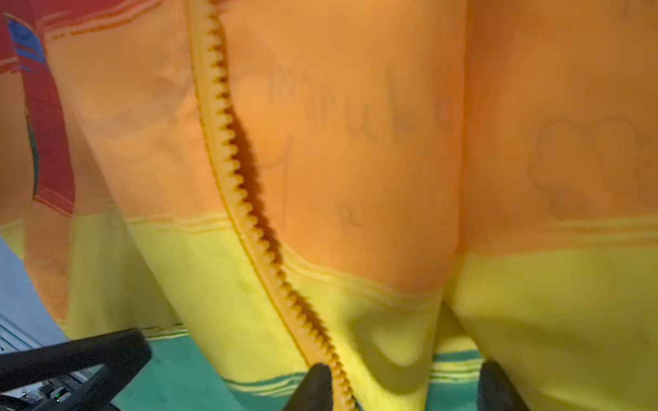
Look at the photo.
Operator: What is the true 3D distance from the surface at (502, 108) to the surface at (522, 150) in centimetres?
Robot: Around 0.9 centimeters.
Operator: From the surface at (552, 51), how far is the surface at (456, 239) in centimetres?
Robot: Around 4.4 centimeters.
Operator: Please tell me the depth of the surface at (523, 350) as seen from the camera. Use centimetres.
Robot: Around 8.4 centimeters.
Operator: How much distance separates the camera from the surface at (204, 303) in centimetres?
Robot: Around 13.0 centimeters.
Operator: distance camera the surface at (552, 51)
Use centimetres.
Robot: Around 5.8 centimeters.
Operator: Tell me how far into the scene the surface at (151, 206) sits, measured from the camera. Use centimetres.
Robot: Around 11.7 centimeters.
Operator: What distance is the surface at (456, 239) from the camera at in centimetres?
Robot: Around 8.4 centimeters.
